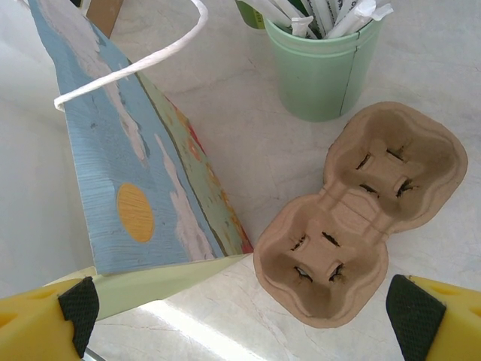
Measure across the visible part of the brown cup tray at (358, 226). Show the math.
True size ≈ 21.1 cm
Opposite edges: (284, 306), (431, 119)
Size in pixels = √((431 − 284)² + (306 − 119)²) = 238 px
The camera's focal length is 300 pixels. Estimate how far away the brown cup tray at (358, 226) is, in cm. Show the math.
Depth = focal length × true size / size in pixels = 300 × 21.1 / 238 = 26.6 cm
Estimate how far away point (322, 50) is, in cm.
23.9
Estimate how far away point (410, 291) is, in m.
0.081
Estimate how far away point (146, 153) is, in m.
0.189
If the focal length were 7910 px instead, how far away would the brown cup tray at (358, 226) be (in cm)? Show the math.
Depth = focal length × true size / size in pixels = 7910 × 21.1 / 238 = 701.3 cm
